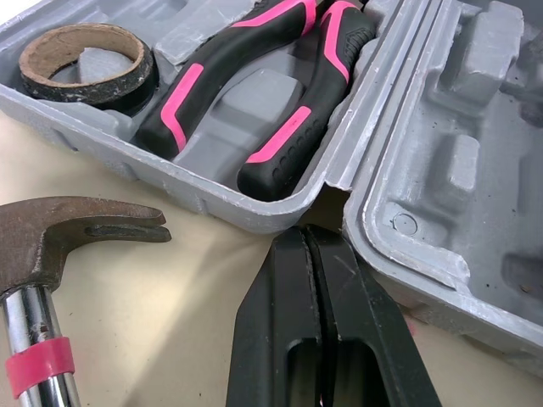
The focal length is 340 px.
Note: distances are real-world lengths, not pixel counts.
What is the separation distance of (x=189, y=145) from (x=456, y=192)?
0.276ft

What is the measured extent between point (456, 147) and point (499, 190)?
0.067 ft

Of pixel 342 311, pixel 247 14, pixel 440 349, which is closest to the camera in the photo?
pixel 342 311

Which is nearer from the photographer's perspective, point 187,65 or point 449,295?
point 449,295

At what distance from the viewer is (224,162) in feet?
0.35

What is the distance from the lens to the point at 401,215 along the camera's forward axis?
10.3cm

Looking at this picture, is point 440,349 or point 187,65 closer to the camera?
point 440,349

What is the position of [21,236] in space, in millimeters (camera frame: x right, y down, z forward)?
(-60, 7, 78)

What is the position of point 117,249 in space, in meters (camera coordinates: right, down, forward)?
(-0.046, 0.013, 0.097)

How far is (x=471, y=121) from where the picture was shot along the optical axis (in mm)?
124

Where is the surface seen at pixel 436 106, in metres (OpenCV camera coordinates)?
(0.063, -0.038, 0.127)

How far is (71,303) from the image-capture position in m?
0.09

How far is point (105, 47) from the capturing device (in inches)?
4.72

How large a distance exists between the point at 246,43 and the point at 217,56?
0.047 ft

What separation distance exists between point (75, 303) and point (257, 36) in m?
0.10

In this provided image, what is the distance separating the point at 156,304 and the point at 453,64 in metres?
0.14

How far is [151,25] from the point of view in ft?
0.44

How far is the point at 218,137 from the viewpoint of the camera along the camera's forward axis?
0.11m

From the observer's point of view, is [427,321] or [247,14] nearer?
[427,321]

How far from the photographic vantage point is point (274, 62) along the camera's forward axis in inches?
5.20

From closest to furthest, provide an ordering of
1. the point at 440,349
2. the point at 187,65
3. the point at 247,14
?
the point at 440,349 → the point at 187,65 → the point at 247,14

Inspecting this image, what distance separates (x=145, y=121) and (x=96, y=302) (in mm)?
52

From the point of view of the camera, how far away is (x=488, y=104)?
0.13 metres
